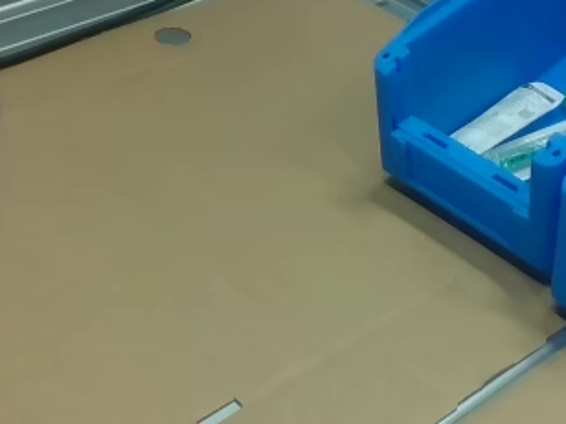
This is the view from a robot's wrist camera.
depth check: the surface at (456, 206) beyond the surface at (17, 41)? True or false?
False
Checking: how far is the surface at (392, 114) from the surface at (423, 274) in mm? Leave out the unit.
108
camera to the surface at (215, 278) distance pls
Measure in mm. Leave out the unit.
705
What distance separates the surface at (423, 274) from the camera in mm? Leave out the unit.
713
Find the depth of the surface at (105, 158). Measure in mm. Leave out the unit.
803
